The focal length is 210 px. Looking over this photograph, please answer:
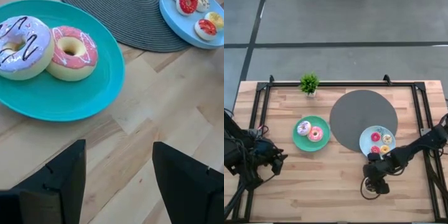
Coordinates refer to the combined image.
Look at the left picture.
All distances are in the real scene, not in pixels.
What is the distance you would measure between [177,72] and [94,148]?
215 mm

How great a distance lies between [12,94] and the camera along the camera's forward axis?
24.8cm

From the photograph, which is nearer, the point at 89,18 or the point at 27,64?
the point at 27,64

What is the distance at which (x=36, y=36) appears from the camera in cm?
24.1

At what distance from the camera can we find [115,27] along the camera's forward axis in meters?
0.37

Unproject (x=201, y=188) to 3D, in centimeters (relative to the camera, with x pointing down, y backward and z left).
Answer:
(2.4, -6.6, -2.8)

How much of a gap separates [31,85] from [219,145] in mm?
316

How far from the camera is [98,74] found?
0.31m

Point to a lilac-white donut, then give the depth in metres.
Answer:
(18, 46), 0.250 metres

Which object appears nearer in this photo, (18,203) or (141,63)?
(18,203)

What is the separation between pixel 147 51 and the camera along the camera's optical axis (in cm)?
37.1

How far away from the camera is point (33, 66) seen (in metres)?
0.24

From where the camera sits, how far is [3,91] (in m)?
0.24

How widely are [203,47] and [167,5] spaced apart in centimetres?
11.9

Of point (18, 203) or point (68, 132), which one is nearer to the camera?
point (18, 203)

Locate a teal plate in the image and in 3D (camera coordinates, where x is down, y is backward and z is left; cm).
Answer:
(44, 99), at (-1.6, -26.6, 8.7)

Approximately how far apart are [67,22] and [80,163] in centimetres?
29.7

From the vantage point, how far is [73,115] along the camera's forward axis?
263 millimetres

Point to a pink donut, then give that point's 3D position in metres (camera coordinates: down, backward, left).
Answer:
(73, 52), at (-0.085, -0.297, 0.056)

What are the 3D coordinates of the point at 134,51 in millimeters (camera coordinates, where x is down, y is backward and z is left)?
(-103, -359, -37)
